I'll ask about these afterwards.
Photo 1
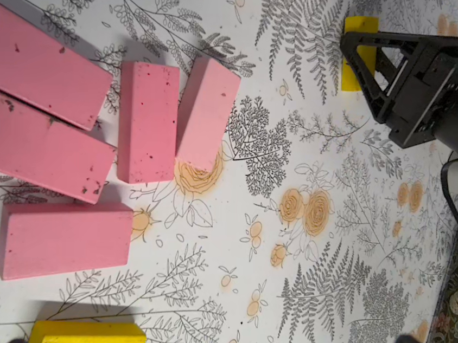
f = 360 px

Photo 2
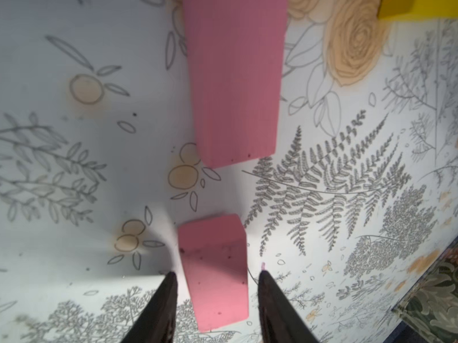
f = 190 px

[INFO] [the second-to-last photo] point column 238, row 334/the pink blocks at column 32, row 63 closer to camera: the pink blocks at column 32, row 63
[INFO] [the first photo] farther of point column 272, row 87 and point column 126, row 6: point column 272, row 87
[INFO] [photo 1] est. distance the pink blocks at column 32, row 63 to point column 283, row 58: 184 millimetres
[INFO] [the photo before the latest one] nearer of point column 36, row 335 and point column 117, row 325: point column 36, row 335
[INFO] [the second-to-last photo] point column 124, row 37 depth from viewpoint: 187 millimetres
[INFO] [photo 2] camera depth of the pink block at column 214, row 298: 94 millimetres
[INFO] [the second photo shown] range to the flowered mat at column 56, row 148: 57 millimetres
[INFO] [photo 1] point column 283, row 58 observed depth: 277 millimetres
